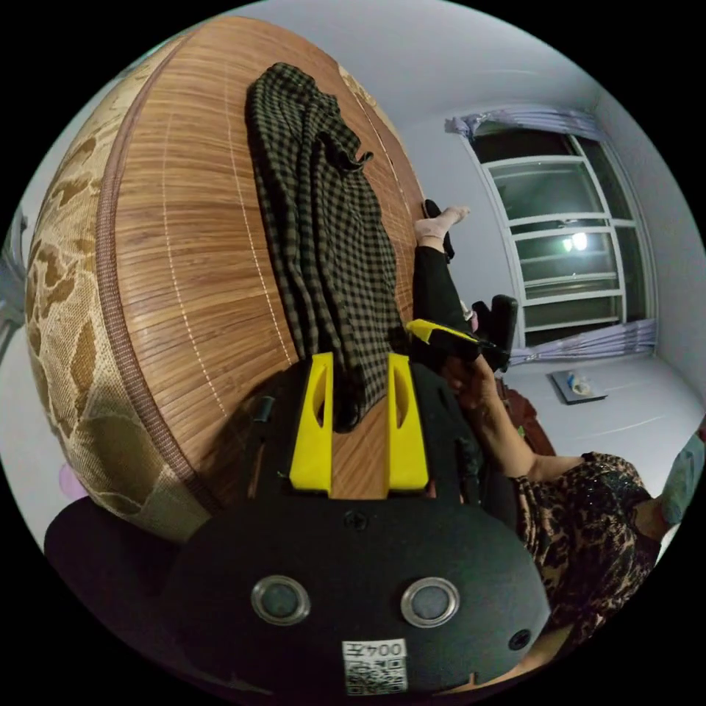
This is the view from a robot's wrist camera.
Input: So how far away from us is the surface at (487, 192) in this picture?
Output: Approx. 149.0 centimeters
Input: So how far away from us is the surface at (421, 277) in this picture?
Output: Approx. 59.8 centimeters
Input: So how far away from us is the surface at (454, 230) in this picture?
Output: Approx. 178.0 centimeters
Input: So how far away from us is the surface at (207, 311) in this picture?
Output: Approx. 12.4 centimeters
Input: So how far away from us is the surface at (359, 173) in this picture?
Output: Approx. 30.0 centimeters
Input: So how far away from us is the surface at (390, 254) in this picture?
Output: Approx. 39.3 centimeters
